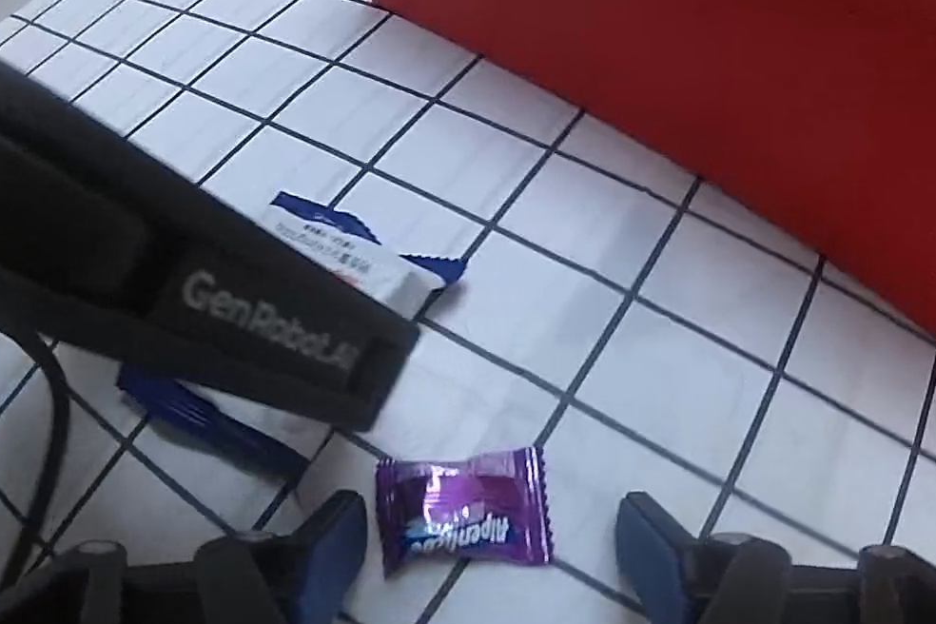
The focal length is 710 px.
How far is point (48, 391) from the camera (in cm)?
18.5
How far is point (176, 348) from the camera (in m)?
0.07
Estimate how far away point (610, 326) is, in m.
0.20
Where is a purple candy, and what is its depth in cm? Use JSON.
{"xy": [462, 519], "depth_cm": 16.3}
